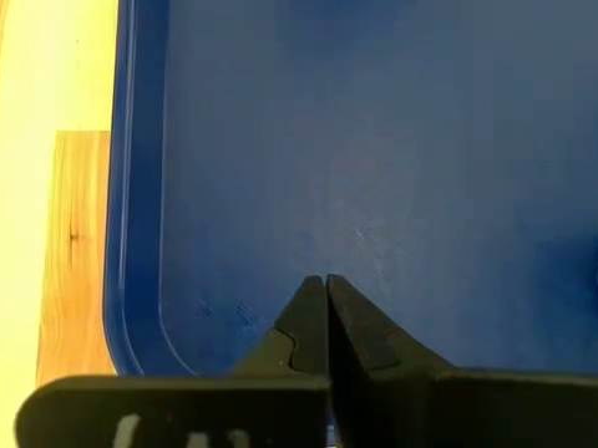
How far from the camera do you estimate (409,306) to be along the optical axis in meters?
0.212

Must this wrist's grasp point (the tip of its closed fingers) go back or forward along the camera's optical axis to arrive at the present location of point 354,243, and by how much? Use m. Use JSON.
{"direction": "forward", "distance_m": 0.105}

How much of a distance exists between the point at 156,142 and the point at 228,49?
7.0cm

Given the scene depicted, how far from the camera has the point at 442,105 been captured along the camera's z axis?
0.771ft

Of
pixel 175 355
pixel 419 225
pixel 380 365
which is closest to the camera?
pixel 380 365

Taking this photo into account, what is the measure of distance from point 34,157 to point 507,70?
0.895 ft

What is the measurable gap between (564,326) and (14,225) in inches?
11.56

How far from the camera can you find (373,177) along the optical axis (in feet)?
0.730

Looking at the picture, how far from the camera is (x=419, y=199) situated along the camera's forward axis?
0.223m

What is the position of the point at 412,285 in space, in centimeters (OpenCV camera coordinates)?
(6.0, 3.3, 21.4)

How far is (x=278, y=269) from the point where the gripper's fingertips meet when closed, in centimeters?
10.0

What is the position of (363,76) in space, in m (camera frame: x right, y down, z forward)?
(0.037, -0.085, 0.233)

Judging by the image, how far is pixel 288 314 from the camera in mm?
78

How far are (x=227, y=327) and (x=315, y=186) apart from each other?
8.8 cm

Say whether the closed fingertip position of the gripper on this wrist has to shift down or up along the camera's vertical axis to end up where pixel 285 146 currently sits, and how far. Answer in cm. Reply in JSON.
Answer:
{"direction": "up", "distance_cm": 6.2}

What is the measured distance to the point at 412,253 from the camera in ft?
0.713

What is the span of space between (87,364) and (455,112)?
9.39 inches

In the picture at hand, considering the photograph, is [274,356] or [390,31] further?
[390,31]

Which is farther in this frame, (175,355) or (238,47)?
(238,47)

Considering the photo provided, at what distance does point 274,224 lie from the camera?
0.696 ft

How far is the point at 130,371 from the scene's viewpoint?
0.174m

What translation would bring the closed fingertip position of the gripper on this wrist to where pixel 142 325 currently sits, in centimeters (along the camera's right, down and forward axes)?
(-8.0, 2.9, 7.8)

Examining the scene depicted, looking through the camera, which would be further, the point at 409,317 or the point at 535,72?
the point at 535,72

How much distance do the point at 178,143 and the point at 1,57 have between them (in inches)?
4.35

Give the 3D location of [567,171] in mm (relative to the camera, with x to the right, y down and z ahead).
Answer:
(153, -30, 236)

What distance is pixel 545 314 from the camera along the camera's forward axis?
21.9 centimetres

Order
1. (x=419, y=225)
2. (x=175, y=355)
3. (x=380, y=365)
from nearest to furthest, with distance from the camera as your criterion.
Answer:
(x=380, y=365)
(x=175, y=355)
(x=419, y=225)
